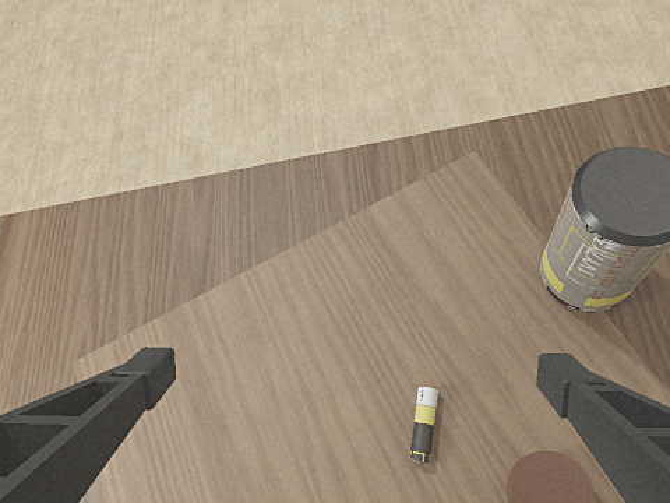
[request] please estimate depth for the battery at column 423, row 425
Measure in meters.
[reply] 0.351 meters
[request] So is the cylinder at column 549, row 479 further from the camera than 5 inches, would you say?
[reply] yes
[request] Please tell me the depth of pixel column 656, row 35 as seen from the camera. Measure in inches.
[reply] 48.5 inches
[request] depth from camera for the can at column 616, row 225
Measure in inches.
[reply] 10.7 inches
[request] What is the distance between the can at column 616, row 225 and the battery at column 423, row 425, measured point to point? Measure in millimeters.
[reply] 182 millimeters
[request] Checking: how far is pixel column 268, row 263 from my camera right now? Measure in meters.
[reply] 0.448 meters
